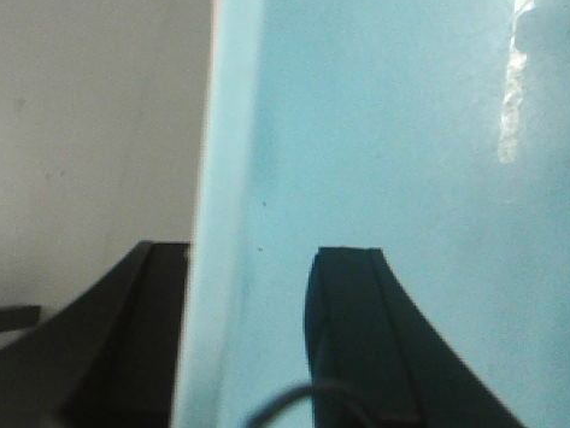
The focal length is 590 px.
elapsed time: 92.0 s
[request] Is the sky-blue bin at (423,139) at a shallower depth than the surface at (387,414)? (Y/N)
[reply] N
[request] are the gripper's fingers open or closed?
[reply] they're open, with a gap between them.
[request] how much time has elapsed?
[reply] 92.0 s have elapsed.
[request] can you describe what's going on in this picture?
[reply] a close-up, blurry view looks down on a light blue plastic surface with a pale raised rim, probably a bin or tray. two dark gripper fingers reach in from the bottom, one on either side of the rim. a plain greyish surface fills the left side.
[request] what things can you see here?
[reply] there's a light blue bin-like container with a pale rim, two dark gripper fingers, a greyish surface and a small dark piece at the left edge.
